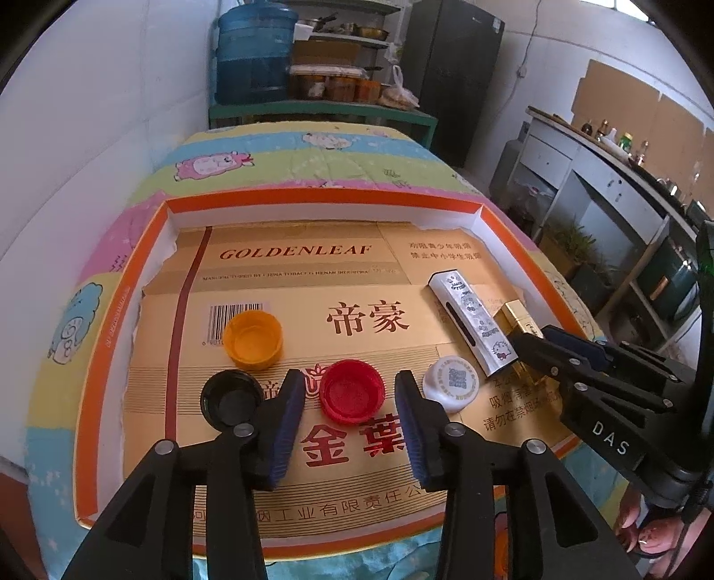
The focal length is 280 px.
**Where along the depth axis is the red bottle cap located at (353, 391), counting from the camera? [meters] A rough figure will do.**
0.13 meters

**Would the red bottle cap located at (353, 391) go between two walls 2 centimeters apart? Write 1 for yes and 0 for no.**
0

